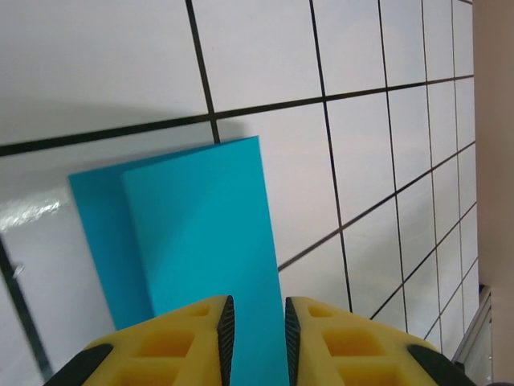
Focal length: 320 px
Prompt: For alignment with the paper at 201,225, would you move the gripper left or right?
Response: My answer: left.

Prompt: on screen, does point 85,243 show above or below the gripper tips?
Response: In the picture, point 85,243 is above the gripper tips.

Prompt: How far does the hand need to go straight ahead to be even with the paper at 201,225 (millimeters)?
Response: The paper at 201,225 is 44 millimeters ahead.

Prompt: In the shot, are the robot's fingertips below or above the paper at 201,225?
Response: In the shot, the robot's fingertips are below the paper at 201,225.

